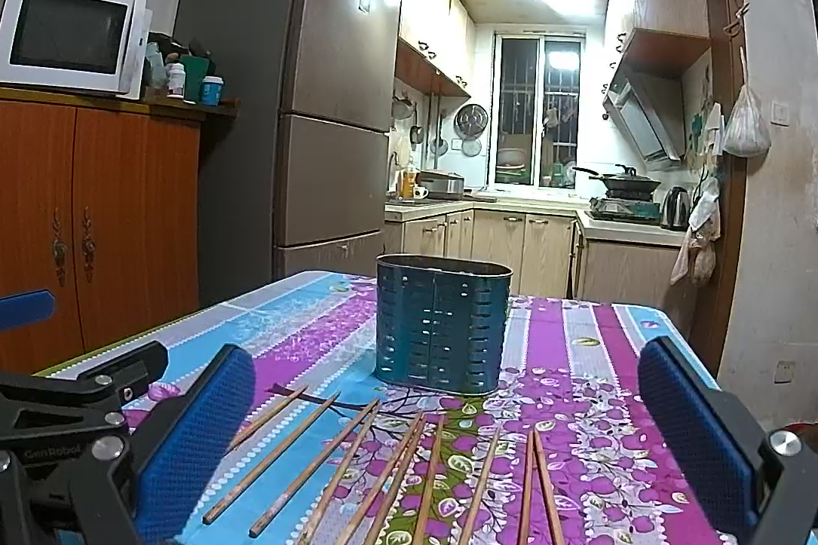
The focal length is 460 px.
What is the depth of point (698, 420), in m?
0.086
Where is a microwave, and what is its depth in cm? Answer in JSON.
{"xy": [74, 35], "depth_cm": 67.1}
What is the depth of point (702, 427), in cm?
8.4
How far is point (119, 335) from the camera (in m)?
0.873
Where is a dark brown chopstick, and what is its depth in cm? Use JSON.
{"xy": [300, 480], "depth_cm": 30.4}
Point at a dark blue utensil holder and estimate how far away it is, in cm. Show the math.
Position in the image: (442, 310)
Edges: (376, 318), (503, 331)
Apparent size = sqrt((503 - 376)^2 + (331 - 318)^2) = 128 px
Real size ≈ 14.1 cm
Depth = focal length * real size / apparent size = 460 * 14.1 / 128 = 50.7 cm
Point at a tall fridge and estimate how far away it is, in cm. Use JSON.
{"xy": [292, 14], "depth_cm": 110.8}
